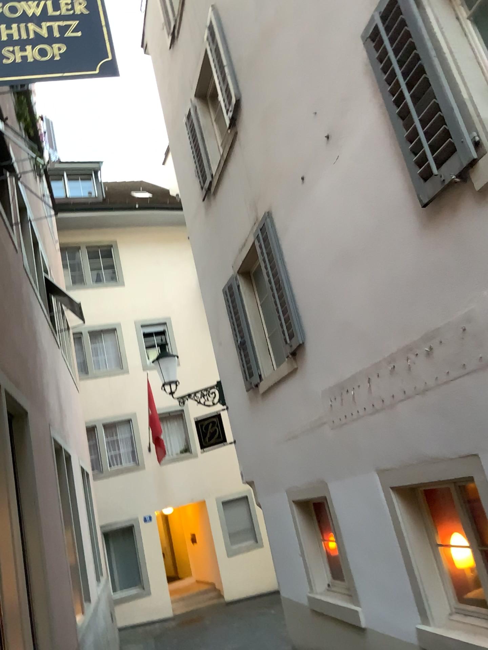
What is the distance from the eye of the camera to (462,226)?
10.4 feet

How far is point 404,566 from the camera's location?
4285 millimetres

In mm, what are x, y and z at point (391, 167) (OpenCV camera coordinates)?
(1031, -1045, 3758)

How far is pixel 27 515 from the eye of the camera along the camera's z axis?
416cm

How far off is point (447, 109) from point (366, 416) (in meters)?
2.50

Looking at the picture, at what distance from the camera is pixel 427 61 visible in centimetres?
320

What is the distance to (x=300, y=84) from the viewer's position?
4.93 m

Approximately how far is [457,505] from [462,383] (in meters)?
1.06

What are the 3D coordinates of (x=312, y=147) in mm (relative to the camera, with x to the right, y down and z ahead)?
(626, -1532, 4855)

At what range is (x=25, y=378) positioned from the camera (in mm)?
4652

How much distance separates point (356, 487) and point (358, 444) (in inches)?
16.9

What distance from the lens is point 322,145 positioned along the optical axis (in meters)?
4.67

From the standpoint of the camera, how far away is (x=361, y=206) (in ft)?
13.8

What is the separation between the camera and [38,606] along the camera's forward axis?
4320 millimetres

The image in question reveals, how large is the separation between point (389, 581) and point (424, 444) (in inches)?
58.4

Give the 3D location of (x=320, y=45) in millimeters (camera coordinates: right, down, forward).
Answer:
(638, -2244, 4461)

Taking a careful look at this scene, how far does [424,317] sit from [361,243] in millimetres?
903
